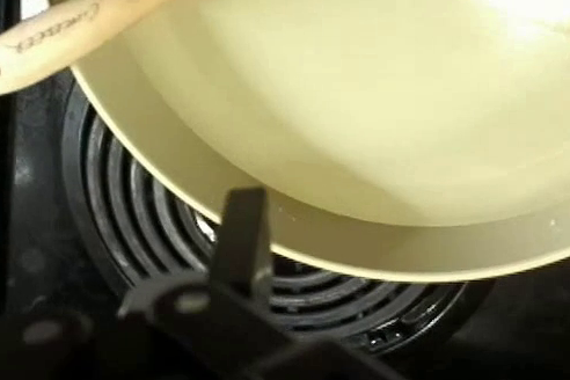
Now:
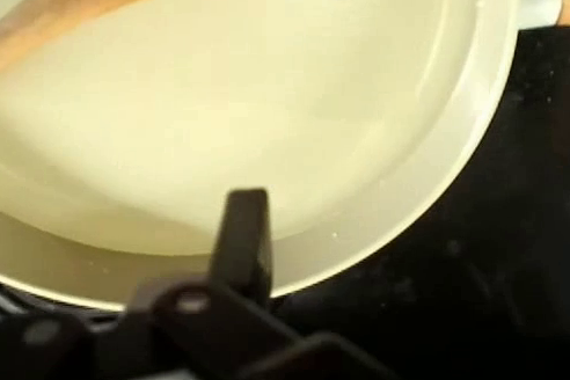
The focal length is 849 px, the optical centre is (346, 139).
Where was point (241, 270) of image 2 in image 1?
on the gripper
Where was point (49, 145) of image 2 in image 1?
[261, 82]
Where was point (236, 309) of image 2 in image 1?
on the gripper
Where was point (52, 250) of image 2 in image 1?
hidden
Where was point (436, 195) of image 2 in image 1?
out of view
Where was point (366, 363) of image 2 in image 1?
on the gripper
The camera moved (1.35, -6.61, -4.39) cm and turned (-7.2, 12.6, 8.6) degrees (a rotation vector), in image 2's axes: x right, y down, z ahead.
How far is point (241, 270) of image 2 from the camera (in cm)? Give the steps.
Match in image 1: it moves with the camera, so can't triangulate
Depth by eye ≈ 12.9 cm
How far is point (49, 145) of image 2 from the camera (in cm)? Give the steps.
Match in image 1: (261, 82)
Lens distortion: small
Without the rotation = (261, 82) rotated by (7.2, -12.6, -8.6) degrees = (46, -3)
Parallax in y = -3 - 145 = -148 px
Pixels from centre = -3 - 139 = -142 px
Depth = (focal length * move down - pixels from centre * move ahead) / parallax = (849 * (-6.61) - (-142) * (-4.39)) / (-148) = (-5611.89 - 623.38) / (-148) = -6235.27 / (-148) = 42.1 cm
